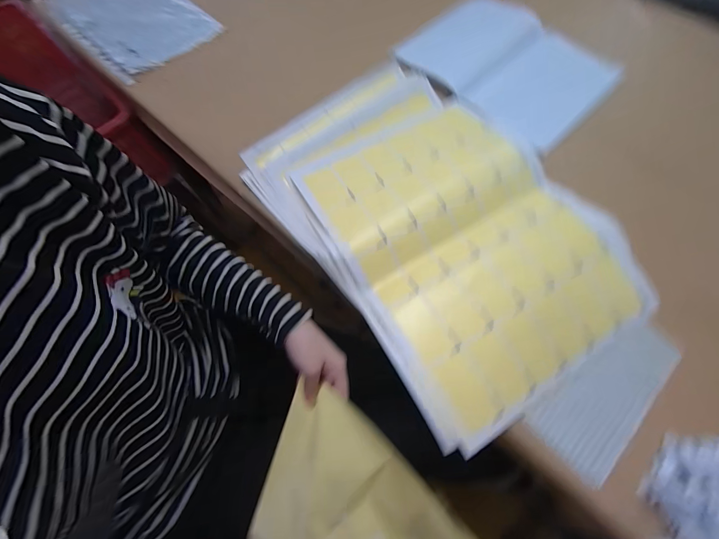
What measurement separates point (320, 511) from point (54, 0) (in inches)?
41.57

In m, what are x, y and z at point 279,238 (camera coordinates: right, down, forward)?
(-0.130, -0.051, 0.520)

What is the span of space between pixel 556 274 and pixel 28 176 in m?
0.498

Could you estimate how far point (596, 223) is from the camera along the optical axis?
429 millimetres

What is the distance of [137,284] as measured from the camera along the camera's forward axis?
0.307 m

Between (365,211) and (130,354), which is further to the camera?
(365,211)

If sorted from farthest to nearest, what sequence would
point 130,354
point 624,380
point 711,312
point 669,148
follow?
point 669,148, point 711,312, point 624,380, point 130,354

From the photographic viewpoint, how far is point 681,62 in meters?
0.506

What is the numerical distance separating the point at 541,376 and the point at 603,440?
91mm

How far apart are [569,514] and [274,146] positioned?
110.6 cm

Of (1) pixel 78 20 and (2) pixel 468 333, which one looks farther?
(1) pixel 78 20

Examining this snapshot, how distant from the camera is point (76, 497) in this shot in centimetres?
24.5

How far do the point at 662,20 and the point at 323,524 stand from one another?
94.2cm

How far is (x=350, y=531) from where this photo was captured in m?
0.375

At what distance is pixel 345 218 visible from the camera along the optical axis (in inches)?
17.78

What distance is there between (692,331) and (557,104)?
463mm

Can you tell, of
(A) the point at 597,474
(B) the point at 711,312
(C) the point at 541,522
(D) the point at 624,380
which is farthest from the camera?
(C) the point at 541,522

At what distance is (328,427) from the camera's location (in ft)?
1.293

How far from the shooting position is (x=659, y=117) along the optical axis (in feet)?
1.612

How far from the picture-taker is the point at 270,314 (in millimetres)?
397

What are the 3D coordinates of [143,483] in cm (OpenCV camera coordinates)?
(-23.8, 23.6, 35.4)

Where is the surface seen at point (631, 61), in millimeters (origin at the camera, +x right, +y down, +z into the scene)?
(470, -361, 554)

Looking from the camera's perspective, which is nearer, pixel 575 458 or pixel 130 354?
pixel 130 354
